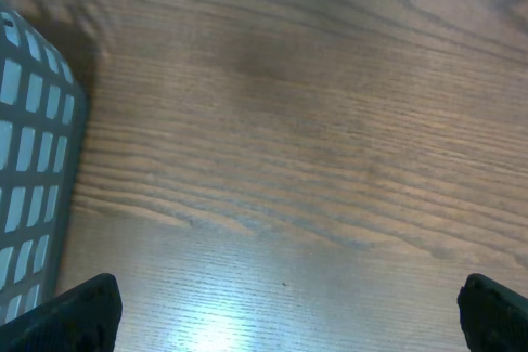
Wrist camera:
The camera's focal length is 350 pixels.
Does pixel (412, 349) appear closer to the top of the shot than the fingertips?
no
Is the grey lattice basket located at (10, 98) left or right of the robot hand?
left
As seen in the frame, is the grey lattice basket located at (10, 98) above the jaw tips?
yes
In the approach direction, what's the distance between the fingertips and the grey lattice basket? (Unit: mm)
115
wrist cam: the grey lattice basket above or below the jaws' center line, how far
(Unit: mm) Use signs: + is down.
-25
